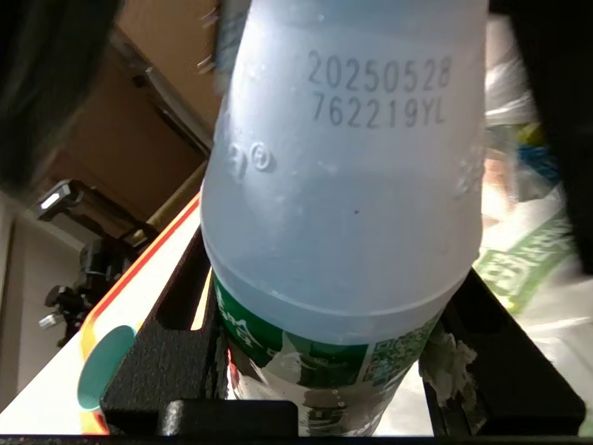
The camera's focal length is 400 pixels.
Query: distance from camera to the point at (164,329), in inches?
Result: 3.2
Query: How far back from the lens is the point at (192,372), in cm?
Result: 7.4
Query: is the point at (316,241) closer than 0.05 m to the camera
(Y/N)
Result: N
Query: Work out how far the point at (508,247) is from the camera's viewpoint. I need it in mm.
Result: 272
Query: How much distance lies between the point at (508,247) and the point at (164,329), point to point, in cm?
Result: 25.5
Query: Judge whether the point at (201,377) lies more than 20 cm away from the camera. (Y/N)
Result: N
